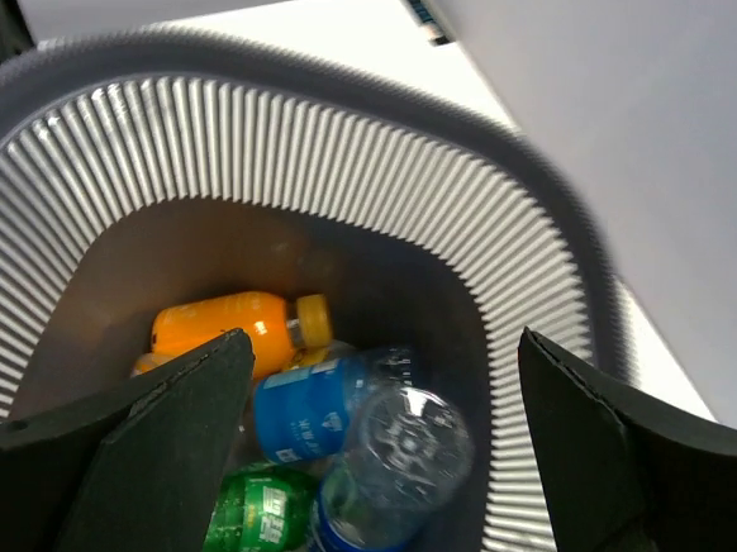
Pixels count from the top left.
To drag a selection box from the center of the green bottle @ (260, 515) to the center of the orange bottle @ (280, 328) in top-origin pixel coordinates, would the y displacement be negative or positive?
Negative.

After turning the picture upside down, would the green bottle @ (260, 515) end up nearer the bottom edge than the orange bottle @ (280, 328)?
No.

